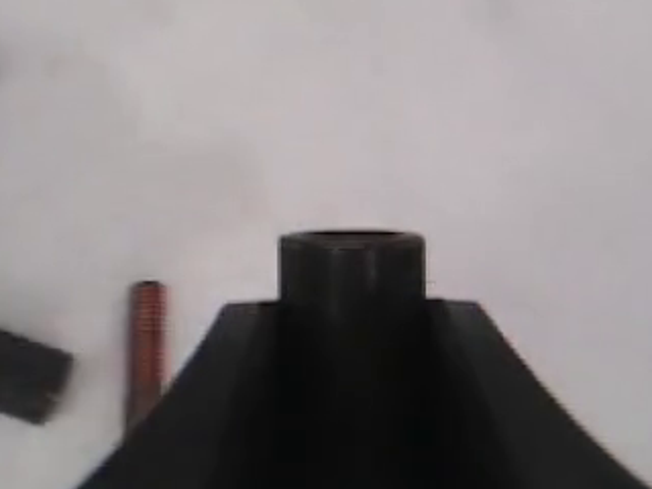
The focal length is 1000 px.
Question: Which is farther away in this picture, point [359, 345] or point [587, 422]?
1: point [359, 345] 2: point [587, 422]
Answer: 2

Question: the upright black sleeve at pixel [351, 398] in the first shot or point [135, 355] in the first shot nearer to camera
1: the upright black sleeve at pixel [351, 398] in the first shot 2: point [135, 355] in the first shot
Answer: 1

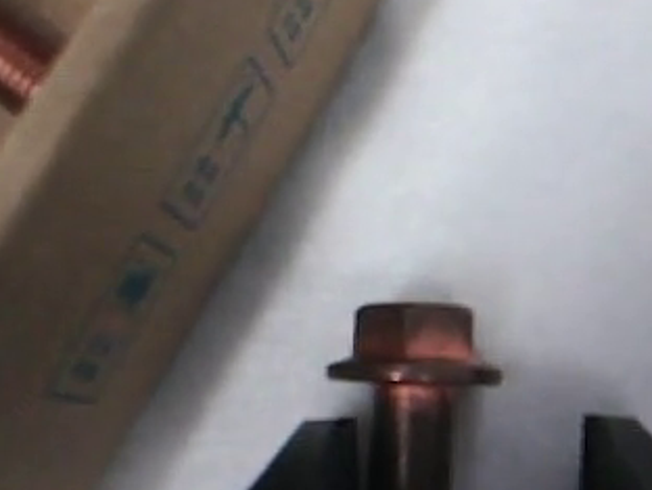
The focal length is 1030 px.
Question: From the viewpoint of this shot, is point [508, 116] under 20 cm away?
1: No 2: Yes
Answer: 2

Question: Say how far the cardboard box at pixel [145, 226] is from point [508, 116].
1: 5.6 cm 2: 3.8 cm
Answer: 1

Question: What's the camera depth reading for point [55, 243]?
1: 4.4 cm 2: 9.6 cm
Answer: 2

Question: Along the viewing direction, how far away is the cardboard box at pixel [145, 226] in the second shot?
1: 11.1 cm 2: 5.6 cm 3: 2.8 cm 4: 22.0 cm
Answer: 1

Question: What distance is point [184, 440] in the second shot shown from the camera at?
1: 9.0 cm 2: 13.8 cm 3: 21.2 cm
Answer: 2

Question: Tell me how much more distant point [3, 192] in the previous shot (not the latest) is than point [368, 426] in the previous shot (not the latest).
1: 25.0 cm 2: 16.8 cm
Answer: 2

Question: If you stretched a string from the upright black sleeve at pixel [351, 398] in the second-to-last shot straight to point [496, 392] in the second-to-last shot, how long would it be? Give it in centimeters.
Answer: 1.8 cm

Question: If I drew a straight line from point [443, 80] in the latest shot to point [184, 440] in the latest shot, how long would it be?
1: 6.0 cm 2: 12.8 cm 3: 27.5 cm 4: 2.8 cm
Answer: 1

